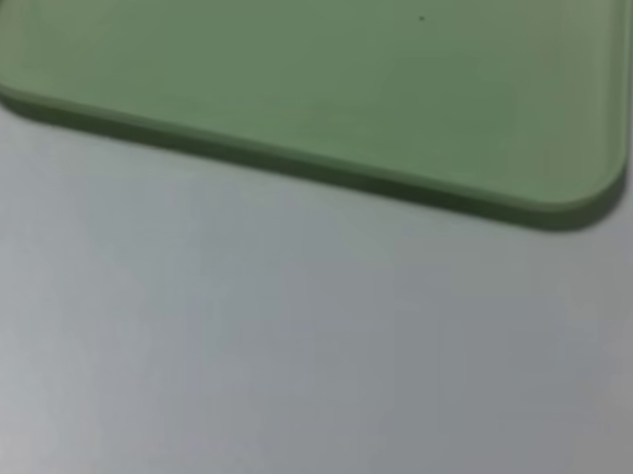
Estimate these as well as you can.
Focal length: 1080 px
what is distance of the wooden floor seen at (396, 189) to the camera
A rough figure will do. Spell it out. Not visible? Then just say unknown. unknown
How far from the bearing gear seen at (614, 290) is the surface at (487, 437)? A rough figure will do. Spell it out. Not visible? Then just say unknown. unknown
Do you have the tray in sight? yes
